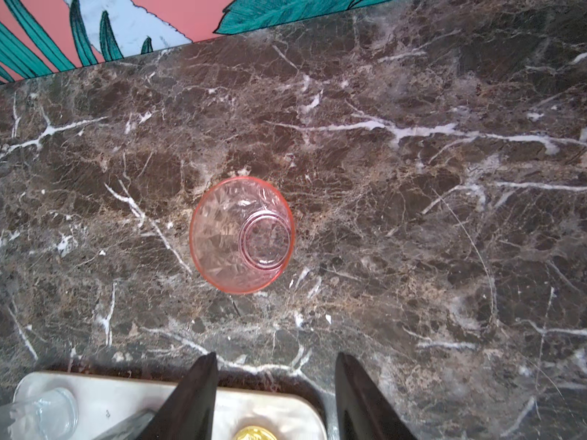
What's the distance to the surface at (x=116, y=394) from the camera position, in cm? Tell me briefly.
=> Along the camera's viewing axis, the surface at (x=116, y=394) is 26.7 cm out.
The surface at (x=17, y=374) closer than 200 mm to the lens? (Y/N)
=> N
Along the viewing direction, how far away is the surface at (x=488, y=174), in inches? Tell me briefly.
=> The surface at (x=488, y=174) is at a depth of 10.0 in.
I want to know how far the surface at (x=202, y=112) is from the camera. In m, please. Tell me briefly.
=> Relative to the camera, the surface at (x=202, y=112) sits at a depth of 0.306 m.
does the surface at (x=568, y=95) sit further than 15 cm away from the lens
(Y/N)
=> Y
